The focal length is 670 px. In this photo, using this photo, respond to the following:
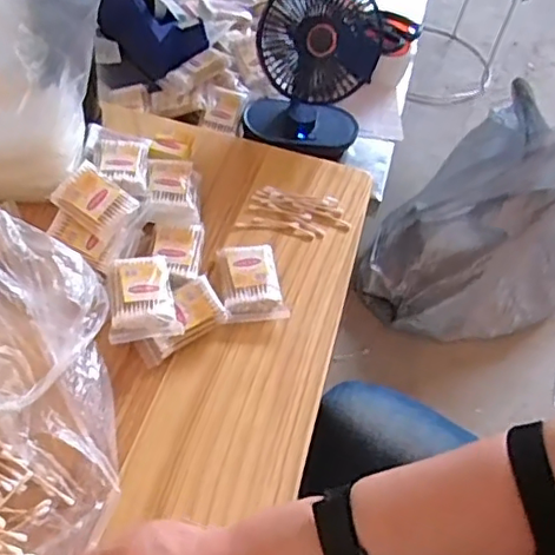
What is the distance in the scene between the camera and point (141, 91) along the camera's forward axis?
0.881 meters

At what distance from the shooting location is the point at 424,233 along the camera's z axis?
124.6 centimetres

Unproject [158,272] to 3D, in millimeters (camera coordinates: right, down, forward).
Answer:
(-115, -4, 633)

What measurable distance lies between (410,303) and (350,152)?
438 millimetres

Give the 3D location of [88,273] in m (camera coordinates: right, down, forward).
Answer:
(-0.167, -0.003, 0.578)

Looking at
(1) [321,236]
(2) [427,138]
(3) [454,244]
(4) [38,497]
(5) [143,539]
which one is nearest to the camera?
(5) [143,539]

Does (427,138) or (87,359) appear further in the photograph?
(427,138)

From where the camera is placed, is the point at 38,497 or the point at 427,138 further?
the point at 427,138

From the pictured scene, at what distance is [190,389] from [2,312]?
17.7 centimetres

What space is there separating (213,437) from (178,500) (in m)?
0.065

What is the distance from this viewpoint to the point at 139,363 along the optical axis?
1.975ft

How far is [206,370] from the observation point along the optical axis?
614mm

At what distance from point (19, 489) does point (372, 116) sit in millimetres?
682

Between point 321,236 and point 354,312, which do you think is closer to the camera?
point 321,236

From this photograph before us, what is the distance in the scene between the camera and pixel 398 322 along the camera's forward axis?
1288 mm

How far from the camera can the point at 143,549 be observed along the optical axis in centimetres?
43.4

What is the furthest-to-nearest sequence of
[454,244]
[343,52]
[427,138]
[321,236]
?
[427,138] > [454,244] > [343,52] > [321,236]

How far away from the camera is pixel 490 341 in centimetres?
128.6

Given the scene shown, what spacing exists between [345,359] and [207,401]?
2.141 feet

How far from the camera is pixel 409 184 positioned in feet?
5.124

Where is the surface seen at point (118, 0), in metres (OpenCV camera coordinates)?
(-0.228, -0.396, 0.952)

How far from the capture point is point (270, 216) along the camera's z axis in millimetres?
743

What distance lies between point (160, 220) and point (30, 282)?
6.90 inches
